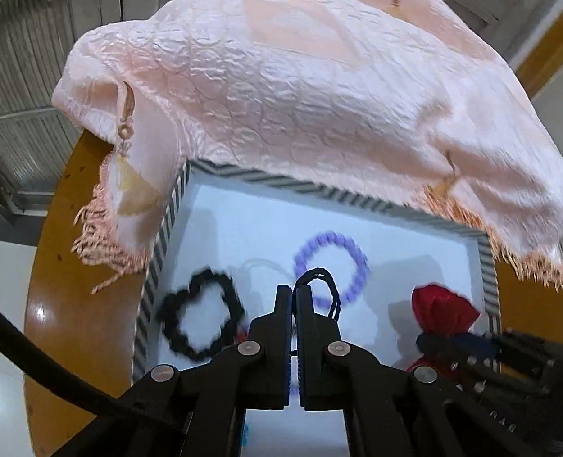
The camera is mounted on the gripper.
distance from camera to the spot at (383, 336)? (in cm) Leave out the unit.
22.0
Compare the spot at (412, 221) with the spot at (67, 269): which one is closer to the camera?
spot at (67, 269)
Work out how far the spot at (378, 132) is from the spot at (264, 52). (in cm) Leave out the unit.
11.6
What distance is the spot at (172, 187) from the camera at? (in cm) Leave out the unit.
20.0
I want to know how far the spot at (412, 221) is from the spot at (67, 269). (in cm) Leave out the unit.
32.8
What is the true 3D distance from the spot at (172, 187) to the spot at (247, 413)? (in cm) Leave out the unit.
18.1
Camera-to-spot at (264, 52) range? (in cm) Leave out the unit.
17.0
